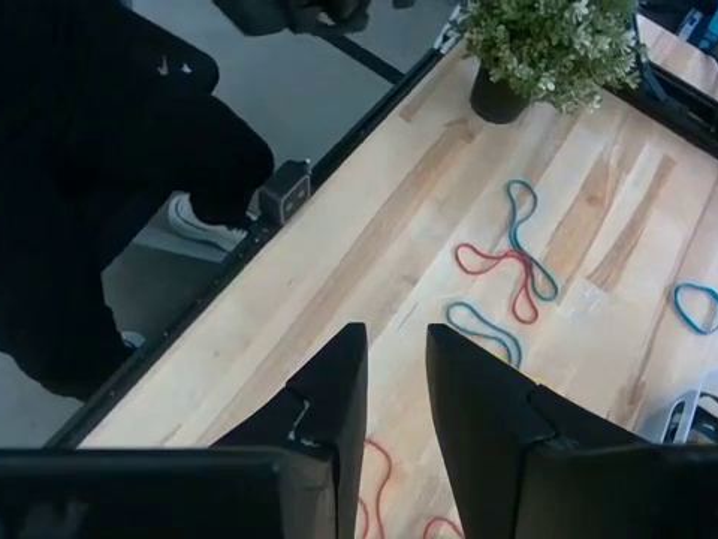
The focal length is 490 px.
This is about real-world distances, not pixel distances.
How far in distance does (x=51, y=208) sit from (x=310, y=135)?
39.93 inches

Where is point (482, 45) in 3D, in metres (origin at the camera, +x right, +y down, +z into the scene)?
(0.119, -0.216, 0.466)

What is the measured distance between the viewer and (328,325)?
45.5 cm

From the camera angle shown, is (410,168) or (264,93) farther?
(264,93)

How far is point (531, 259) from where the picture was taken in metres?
0.52

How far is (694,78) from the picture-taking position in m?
0.68

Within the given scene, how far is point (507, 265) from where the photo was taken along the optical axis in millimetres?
512

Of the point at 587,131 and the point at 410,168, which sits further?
the point at 587,131

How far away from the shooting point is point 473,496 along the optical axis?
8.0 centimetres

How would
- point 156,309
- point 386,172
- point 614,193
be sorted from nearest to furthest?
point 386,172
point 614,193
point 156,309

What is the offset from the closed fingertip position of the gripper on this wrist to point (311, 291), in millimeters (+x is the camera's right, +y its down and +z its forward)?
(-56, 2, 357)

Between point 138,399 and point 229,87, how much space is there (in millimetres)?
1372

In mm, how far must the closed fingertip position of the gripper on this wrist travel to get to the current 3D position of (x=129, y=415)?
364

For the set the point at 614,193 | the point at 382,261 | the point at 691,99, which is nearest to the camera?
the point at 382,261

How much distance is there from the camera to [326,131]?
5.091 ft

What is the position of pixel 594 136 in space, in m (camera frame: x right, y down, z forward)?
(0.298, -0.167, 0.610)

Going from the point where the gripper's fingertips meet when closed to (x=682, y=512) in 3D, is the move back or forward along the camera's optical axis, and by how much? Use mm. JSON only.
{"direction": "back", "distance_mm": 71}

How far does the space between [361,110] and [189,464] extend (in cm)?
165.3

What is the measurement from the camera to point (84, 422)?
385 millimetres

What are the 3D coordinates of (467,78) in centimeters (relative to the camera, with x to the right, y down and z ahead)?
(13.8, -24.3, 61.7)

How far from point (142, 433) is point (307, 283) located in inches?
7.45

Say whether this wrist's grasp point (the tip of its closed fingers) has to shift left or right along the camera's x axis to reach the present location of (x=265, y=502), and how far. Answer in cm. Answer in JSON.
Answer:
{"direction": "left", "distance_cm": 1.7}

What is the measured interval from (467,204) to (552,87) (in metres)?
0.14

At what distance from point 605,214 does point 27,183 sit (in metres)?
0.68

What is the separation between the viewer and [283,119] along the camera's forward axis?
154.4cm

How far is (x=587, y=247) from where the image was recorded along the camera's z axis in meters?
0.54
